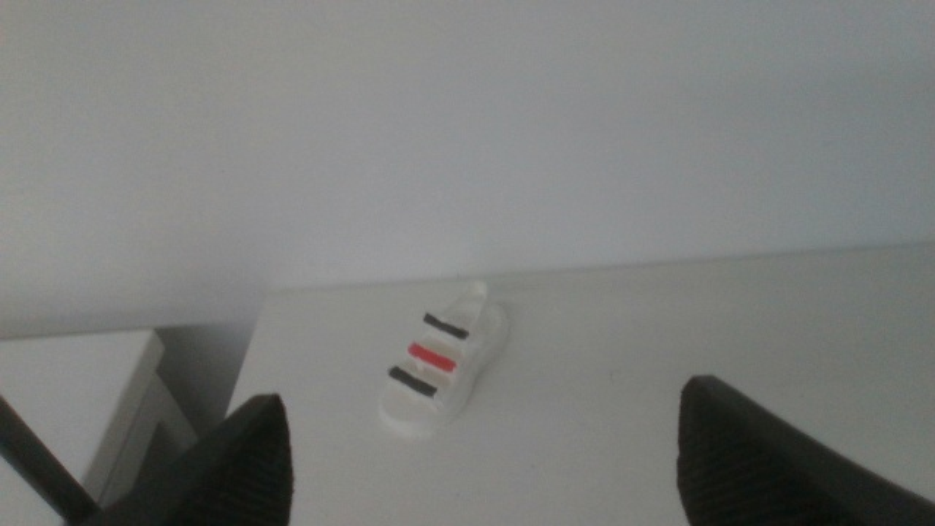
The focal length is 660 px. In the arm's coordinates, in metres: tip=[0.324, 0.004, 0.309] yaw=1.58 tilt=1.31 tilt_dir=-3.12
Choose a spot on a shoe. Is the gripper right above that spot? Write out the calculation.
Shoe: pixel (443, 363)
Spot straight below the gripper: below the picture
Gap right in the picture ~ -0.041 m
Gap up in the picture ~ 0.253 m
Picture right, in the arm's axes = (cos(yaw), sin(yaw)) = (cos(1.58), sin(1.58)) = (-0.009, 1.000)
Picture up, in the arm's axes = (-sin(yaw), cos(yaw)) = (-1.000, -0.009)
Move = gap right * picture right + gap up * picture up = -0.041 * (-0.009, 1.000) + 0.253 * (-1.000, -0.009) = (-0.253, -0.043) m
Target = tip + move = (0.324, 0.004) + (-0.253, -0.043) = (0.071, -0.039) m
Distance to move = sqrt((-0.253)**2 + (-0.043)**2) = 0.257 m
Lined up (within 0.02 m)? 0.257 >= 0.02, so no
